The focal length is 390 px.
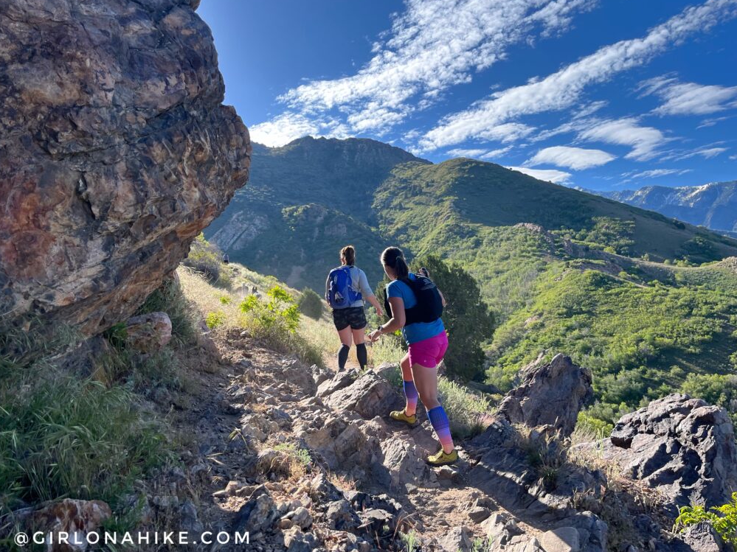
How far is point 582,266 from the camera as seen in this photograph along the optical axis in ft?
148

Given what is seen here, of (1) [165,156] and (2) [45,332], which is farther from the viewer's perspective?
(1) [165,156]

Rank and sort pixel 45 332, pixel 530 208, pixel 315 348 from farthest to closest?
pixel 530 208 → pixel 315 348 → pixel 45 332

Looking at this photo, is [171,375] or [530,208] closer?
[171,375]

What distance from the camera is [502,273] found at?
4963 centimetres

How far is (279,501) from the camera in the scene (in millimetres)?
2478

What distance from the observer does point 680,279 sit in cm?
4241

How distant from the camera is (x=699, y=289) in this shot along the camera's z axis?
38.7 meters

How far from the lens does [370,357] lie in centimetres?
758

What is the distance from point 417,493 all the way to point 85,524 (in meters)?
2.49

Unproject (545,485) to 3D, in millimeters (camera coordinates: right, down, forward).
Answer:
(1561, 1847, 3405)

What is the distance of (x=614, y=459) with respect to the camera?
176 inches

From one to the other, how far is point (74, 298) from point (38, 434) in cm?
100

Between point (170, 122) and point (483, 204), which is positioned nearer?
point (170, 122)

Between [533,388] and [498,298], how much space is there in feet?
131

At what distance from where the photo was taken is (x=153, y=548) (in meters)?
1.94

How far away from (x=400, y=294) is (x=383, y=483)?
1709mm

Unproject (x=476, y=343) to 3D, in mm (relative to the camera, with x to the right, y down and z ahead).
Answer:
(5330, 3324, 19077)

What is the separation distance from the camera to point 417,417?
4675 millimetres

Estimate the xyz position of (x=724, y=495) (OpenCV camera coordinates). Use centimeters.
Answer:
(339, 209, 367)

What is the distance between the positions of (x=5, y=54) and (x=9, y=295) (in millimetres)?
1601

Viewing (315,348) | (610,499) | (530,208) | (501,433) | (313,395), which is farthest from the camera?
(530,208)

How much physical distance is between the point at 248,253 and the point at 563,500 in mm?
62931
